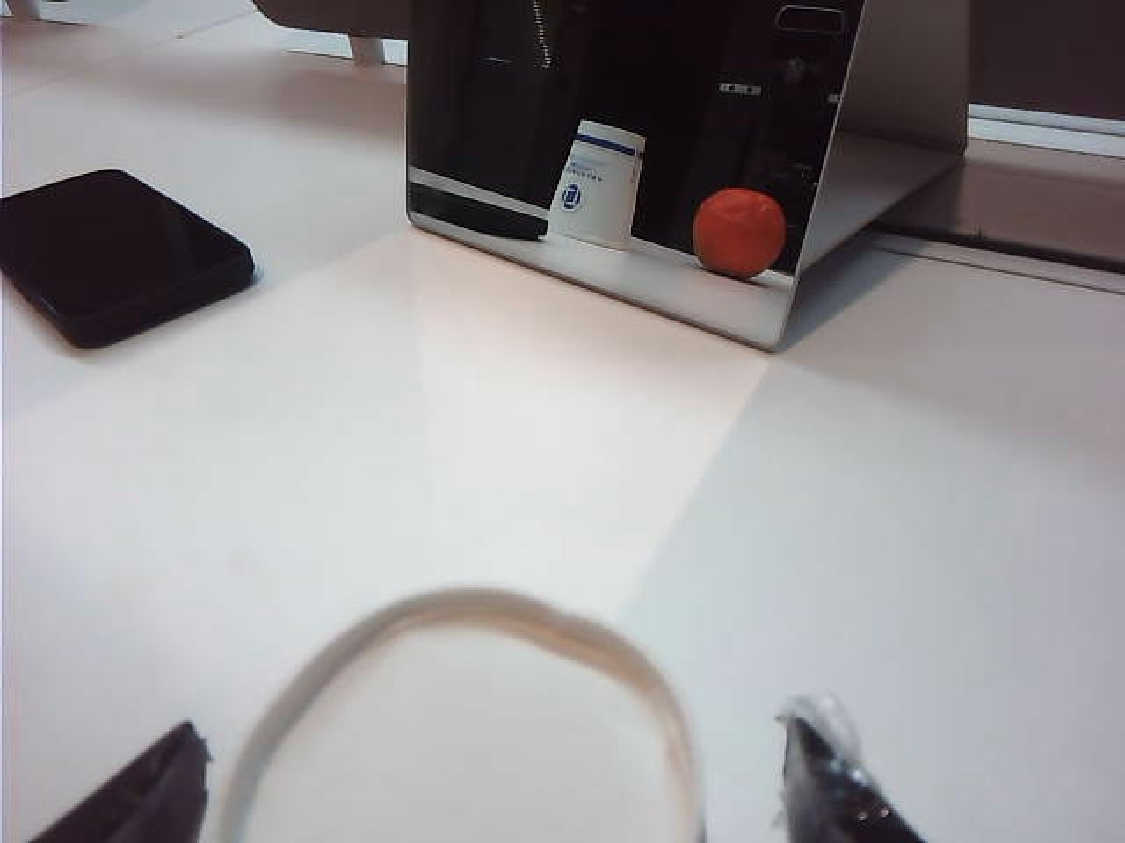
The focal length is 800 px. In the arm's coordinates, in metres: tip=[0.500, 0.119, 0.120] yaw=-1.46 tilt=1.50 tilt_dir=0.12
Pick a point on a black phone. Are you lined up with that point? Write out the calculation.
Black phone: at (109, 252)
Spot straight below the gripper: below the picture
Offset right in the picture ≈ -0.201 m
Offset up in the picture ≈ 0.268 m
Picture right, in the arm's axes = (cos(yaw), sin(yaw)) = (cos(-1.46), sin(-1.46)) = (0.111, -0.994)
Picture up, in the arm's axes = (-sin(yaw), cos(yaw)) = (0.994, 0.111)
Move = offset right × picture right + offset up × picture up = -0.201 × (0.111, -0.994) + 0.268 × (0.994, 0.111) = (0.244, 0.230) m
Goal = tip + move = (0.500, 0.119) + (0.244, 0.230) = (0.744, 0.349) m
Length of the move = √(0.244² + 0.230²) = 0.335 m
Lined up (within 0.02 m)? 0.335 ≥ 0.02, so no
